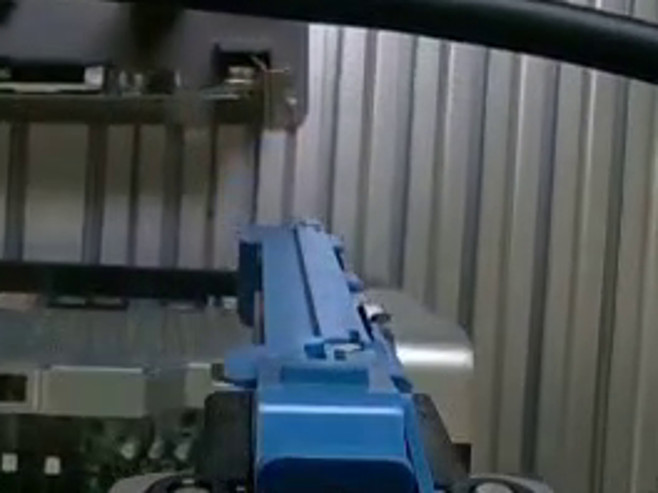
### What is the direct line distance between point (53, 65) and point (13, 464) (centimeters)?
About 19.6 cm apart.

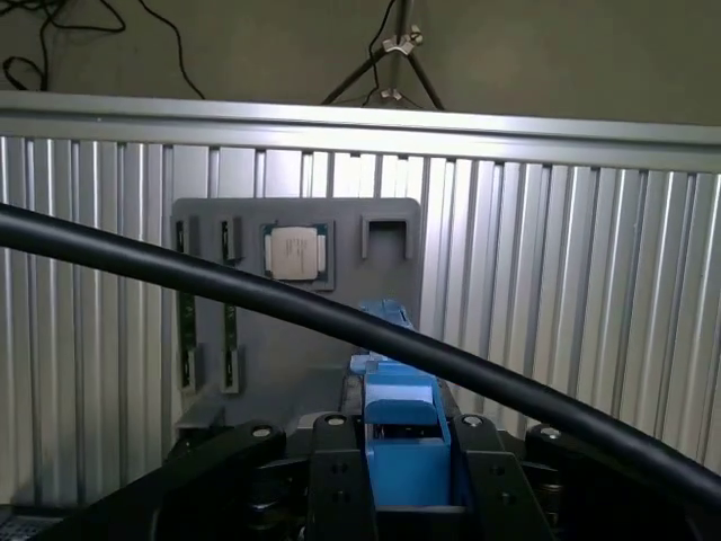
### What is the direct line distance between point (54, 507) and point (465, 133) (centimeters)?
About 50.0 cm apart.

